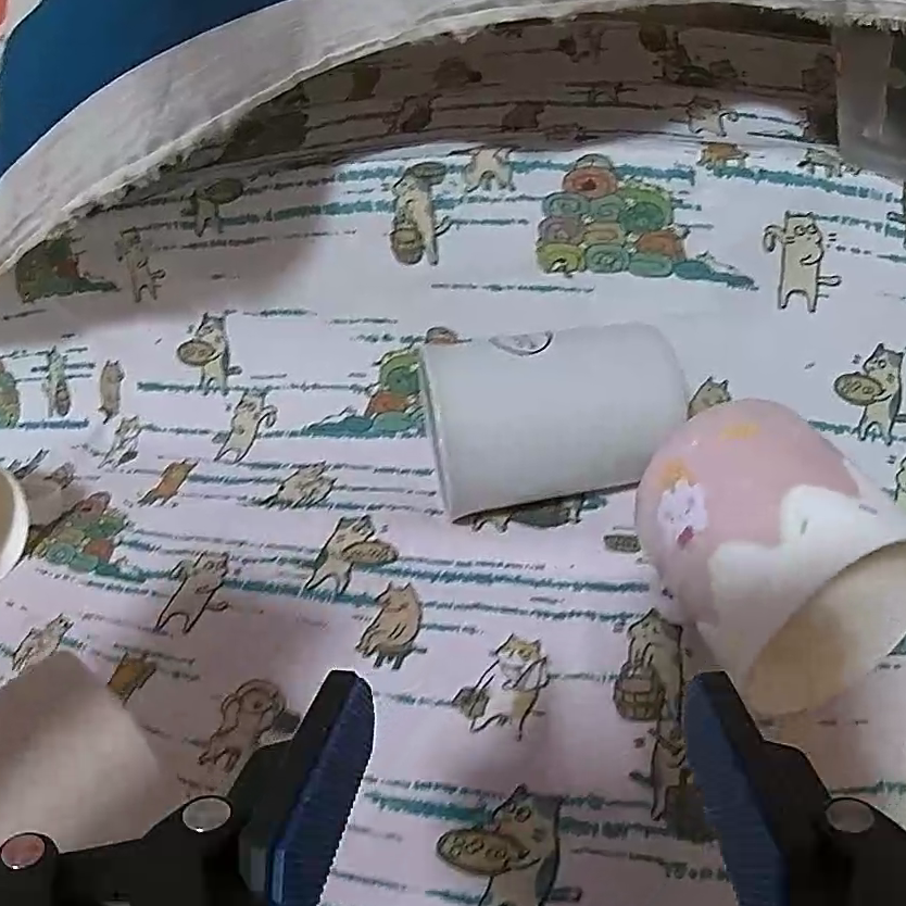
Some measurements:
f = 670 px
To focus on the pink-and-white cup located at 791,560 instead of the white cup located at 574,409, should a photographer set the lens nearer or farther?
Answer:
nearer
A person stands opposite the camera, facing it. Is 'reach right from the white cup located at 574,409' the right advice for getting the pink-and-white cup located at 791,560?
Answer:
no
In a list sorted by decreasing x-coordinate, would an object exactly at the image centre come before or after the pink-and-white cup located at 791,560?
Answer:
after
